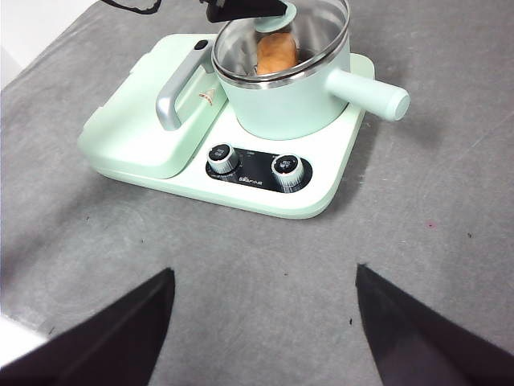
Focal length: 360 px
Operator: Tell me if the tool tip is pointed at the steamer seen at (x=293, y=96) with no more than 0.9 inches of miss.
A. No
B. Yes
Robot: A
Operator: How much does the wrist need to advance for the fingertips to be even with the steamer seen at (x=293, y=96)?
A. 20.2 inches
B. 11.3 inches
Robot: B
Operator: For a student exercise: find the displacement, in the gripper frame, from the fingertips to the orange-brown potato seen at (x=276, y=52).
A. 0.6 inches right, then 2.8 inches down, then 12.8 inches forward
B. 0.6 inches right, then 2.8 inches up, then 12.8 inches forward
Robot: B
